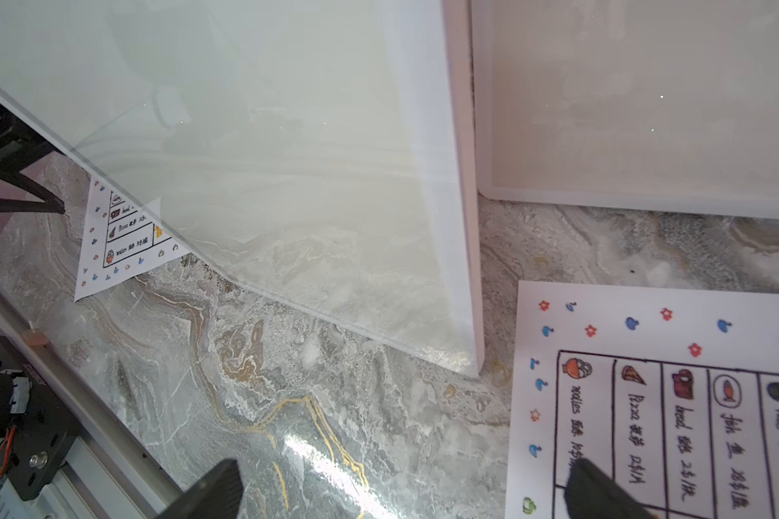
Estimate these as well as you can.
fingertips to the sheet at pixel (711,394) along approach axis - 7.5 cm
side offset the sheet at pixel (711,394) - Right: 16.5 cm
